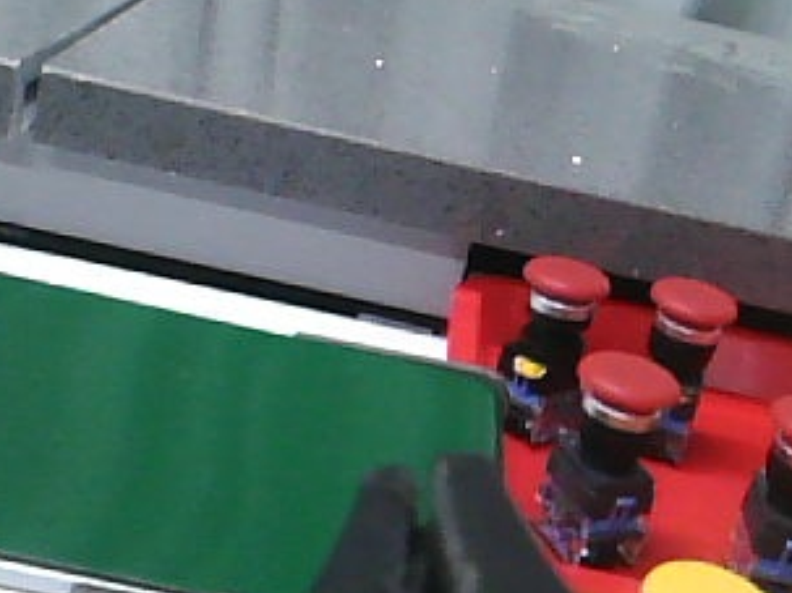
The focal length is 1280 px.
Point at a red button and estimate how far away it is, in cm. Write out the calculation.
Location: (626, 382)
Opposite edges: (584, 360), (671, 404)
Apparent span = sqrt((671 - 584)^2 + (404 - 360)^2) = 97 px
True span ≈ 3.5 cm
Depth = focal length * true span / apparent span = 1280 * 3.5 / 97 = 46.2 cm
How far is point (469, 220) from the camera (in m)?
0.620
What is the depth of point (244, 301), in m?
0.642
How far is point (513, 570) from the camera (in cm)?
9.2
